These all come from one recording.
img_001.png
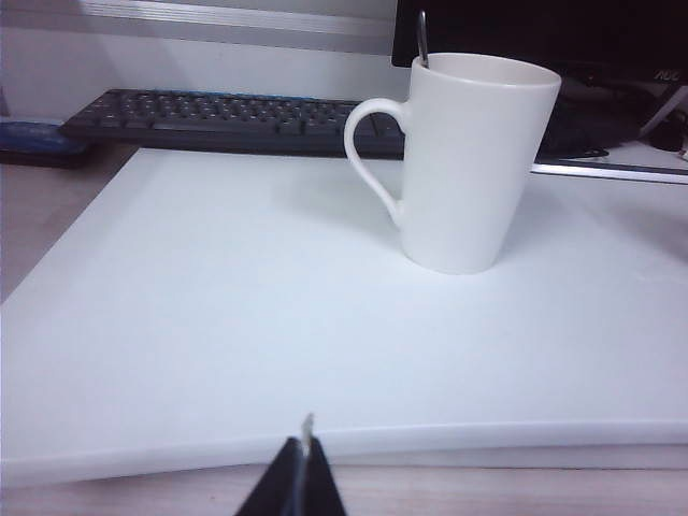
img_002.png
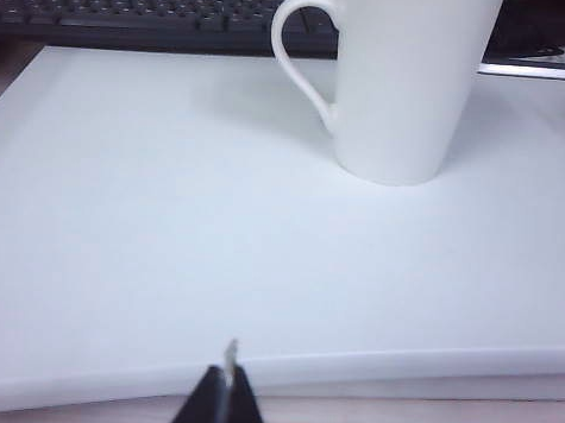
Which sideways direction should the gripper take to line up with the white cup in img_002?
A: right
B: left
A
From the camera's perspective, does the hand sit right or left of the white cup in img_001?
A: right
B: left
B
